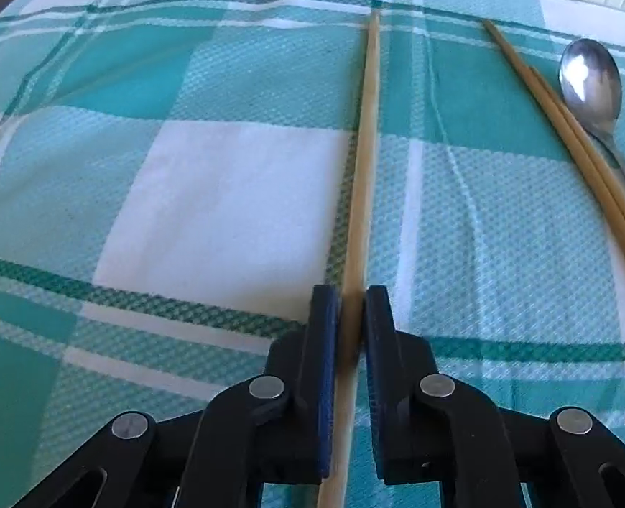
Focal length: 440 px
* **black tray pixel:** Not in frame.
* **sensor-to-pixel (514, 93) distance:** 17.1 centimeters.
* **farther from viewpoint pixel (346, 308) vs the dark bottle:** Not found.
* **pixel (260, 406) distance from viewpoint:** 7.6 centimeters.
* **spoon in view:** Yes.
